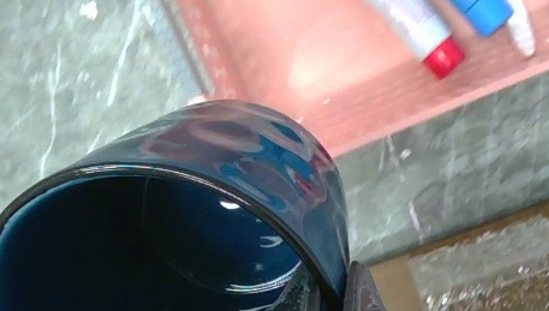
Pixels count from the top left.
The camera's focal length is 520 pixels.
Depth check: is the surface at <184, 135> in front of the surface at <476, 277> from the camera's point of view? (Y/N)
Y
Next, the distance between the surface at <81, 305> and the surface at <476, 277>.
Best guess: 217mm.
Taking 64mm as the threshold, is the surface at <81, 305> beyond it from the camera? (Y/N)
Y
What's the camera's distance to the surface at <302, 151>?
It's 158mm away.
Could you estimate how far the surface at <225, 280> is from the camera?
It's about 192mm away.
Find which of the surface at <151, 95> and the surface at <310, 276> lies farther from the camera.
Probably the surface at <151, 95>.
